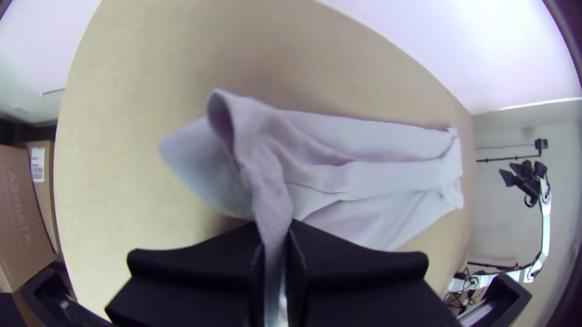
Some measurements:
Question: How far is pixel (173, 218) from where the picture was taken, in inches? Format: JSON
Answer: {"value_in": 6.0}

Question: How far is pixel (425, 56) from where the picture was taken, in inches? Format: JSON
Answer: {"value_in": 13.8}

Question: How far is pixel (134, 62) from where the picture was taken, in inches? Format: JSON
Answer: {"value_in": 5.4}

